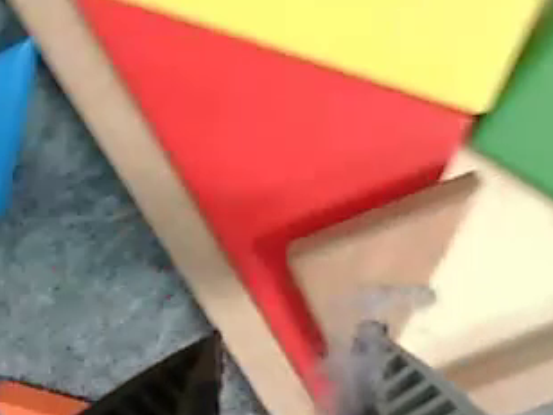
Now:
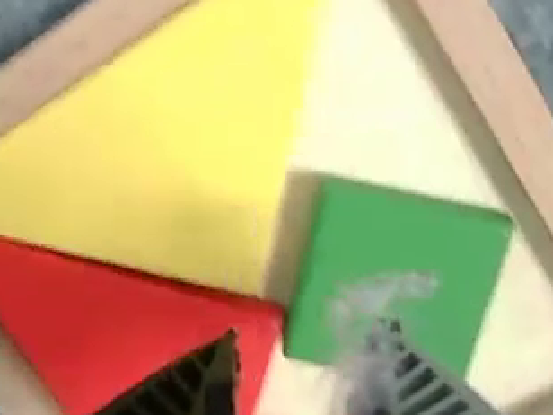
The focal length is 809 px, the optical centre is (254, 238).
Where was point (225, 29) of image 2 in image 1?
out of view
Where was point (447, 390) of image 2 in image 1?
on the gripper
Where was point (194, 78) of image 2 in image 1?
out of view
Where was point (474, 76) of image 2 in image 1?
out of view
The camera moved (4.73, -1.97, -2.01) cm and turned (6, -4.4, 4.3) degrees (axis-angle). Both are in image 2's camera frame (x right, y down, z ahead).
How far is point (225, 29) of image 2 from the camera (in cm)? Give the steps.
Same point in image 1: out of view, so can't triangulate
Estimated depth ≈ 13.6 cm
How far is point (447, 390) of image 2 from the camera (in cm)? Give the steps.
Same point in image 1: it moves with the camera, so can't triangulate
Estimated depth ≈ 10.8 cm
